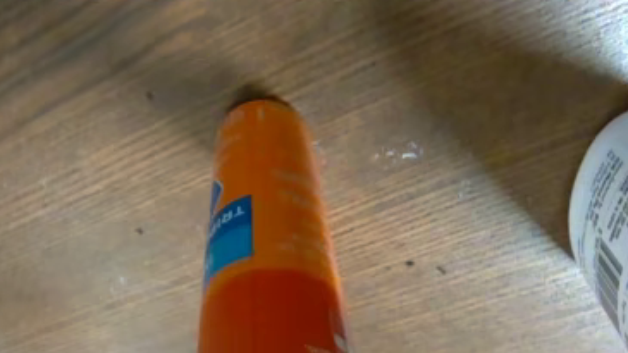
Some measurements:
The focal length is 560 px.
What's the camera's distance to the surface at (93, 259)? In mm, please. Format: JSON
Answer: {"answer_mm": 189}
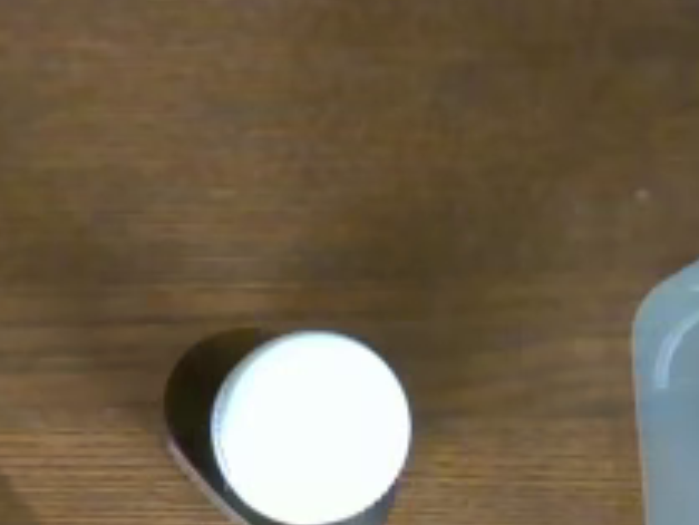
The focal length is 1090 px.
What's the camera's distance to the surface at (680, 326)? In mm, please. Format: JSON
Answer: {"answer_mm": 295}
